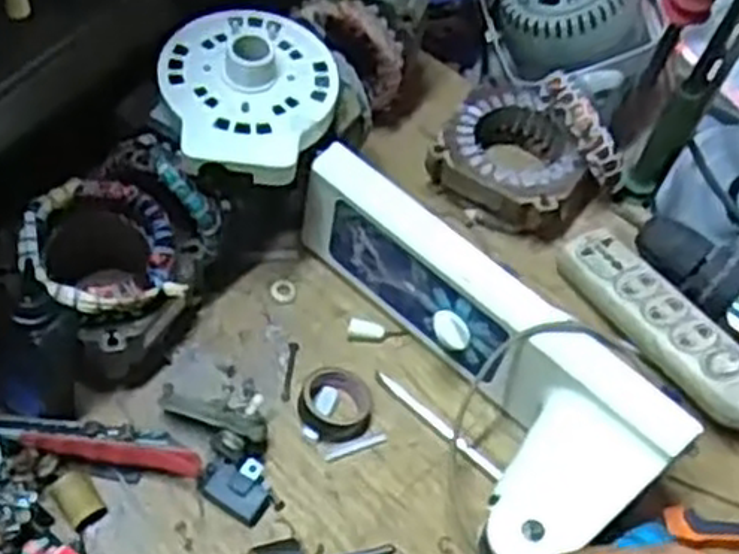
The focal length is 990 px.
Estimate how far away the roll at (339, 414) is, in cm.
65.6
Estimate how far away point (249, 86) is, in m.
0.620
